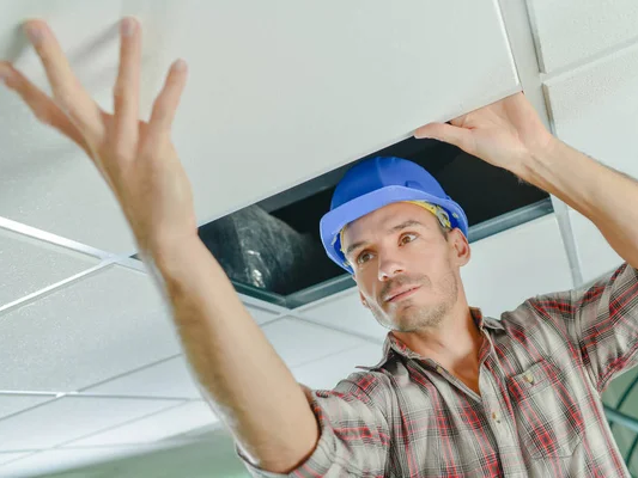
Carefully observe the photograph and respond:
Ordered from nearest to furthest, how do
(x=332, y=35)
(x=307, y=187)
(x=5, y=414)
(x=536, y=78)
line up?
(x=332, y=35) → (x=536, y=78) → (x=307, y=187) → (x=5, y=414)

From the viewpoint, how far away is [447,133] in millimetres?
1374

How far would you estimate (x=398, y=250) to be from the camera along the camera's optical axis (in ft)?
5.34

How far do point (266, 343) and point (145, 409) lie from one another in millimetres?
2747

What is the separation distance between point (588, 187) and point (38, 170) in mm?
1173

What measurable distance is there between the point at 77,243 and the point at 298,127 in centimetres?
68

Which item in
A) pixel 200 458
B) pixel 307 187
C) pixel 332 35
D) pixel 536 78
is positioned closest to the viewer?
pixel 332 35

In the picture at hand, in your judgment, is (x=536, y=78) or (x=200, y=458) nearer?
(x=536, y=78)

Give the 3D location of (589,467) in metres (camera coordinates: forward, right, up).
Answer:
(1.36, 0.60, -0.51)

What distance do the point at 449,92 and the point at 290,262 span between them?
1.12 metres

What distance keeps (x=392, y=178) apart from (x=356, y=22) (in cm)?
60

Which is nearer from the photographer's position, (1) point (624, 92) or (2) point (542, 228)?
(1) point (624, 92)

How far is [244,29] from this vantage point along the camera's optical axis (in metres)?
1.04

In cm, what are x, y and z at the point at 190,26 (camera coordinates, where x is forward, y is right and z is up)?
(103, -21, 35)

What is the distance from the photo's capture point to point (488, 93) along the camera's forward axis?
4.35ft

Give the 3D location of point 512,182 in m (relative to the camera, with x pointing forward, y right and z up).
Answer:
(2.05, 0.65, 0.19)

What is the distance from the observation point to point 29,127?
3.81 feet

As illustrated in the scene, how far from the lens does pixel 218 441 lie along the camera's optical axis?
512cm

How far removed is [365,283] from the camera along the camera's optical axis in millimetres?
1672

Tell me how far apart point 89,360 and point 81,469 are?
3030mm

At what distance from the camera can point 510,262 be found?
2.33 metres

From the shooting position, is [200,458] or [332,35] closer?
[332,35]

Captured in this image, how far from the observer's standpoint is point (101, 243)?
5.26 feet
